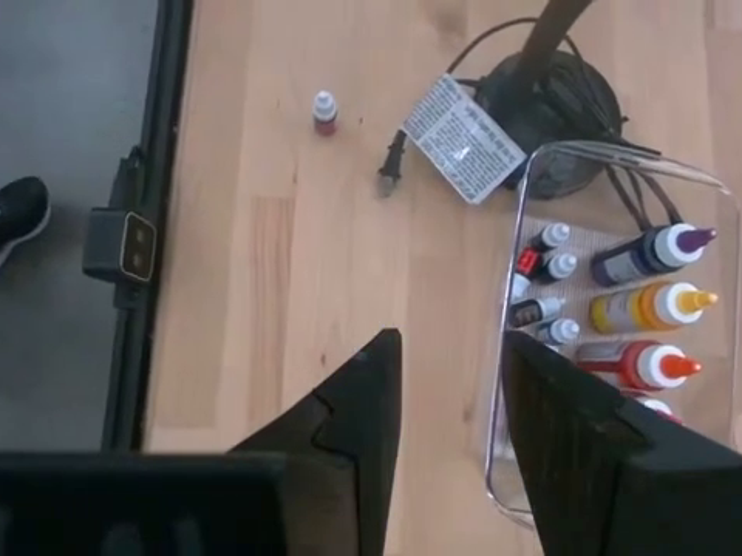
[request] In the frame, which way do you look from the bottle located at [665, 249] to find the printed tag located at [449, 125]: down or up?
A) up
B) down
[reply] A)
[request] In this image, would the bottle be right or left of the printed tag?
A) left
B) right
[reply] B)
